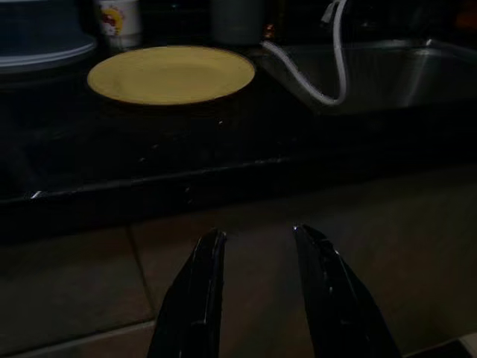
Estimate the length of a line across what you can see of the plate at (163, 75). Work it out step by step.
Real span ≈ 21.1 cm
Edges: (88, 75), (253, 75)
Apparent span = 253 − 88 = 165 px
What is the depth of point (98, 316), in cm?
31.3
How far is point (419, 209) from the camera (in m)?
0.379
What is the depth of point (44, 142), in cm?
26.7
